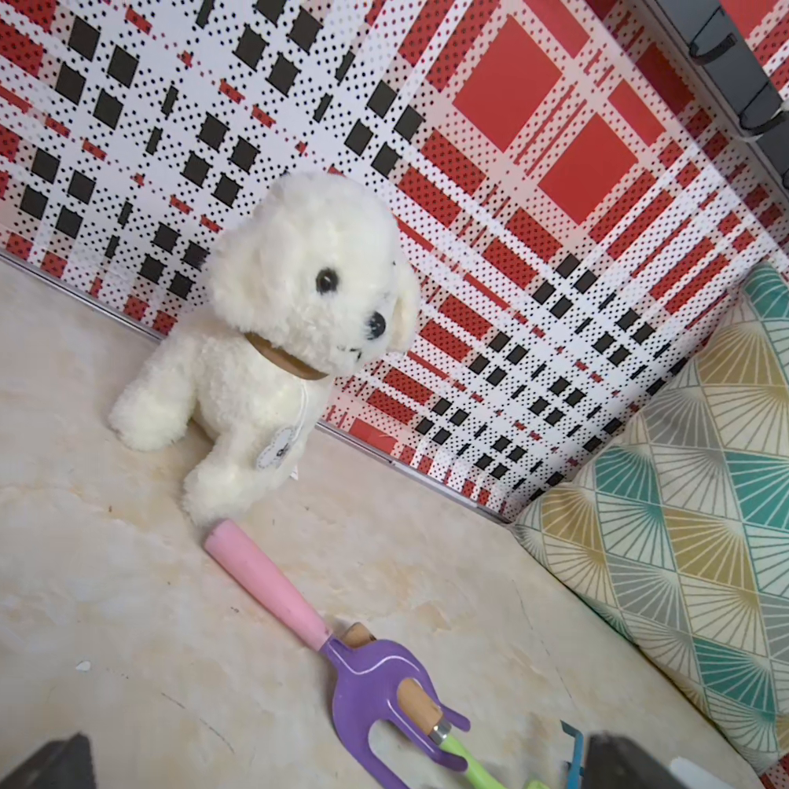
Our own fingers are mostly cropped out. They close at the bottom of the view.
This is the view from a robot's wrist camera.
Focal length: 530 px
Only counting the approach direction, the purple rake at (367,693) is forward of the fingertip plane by 175mm.
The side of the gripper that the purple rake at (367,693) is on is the right.
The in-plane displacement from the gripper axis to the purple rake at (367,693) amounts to 21mm right and 182mm down.
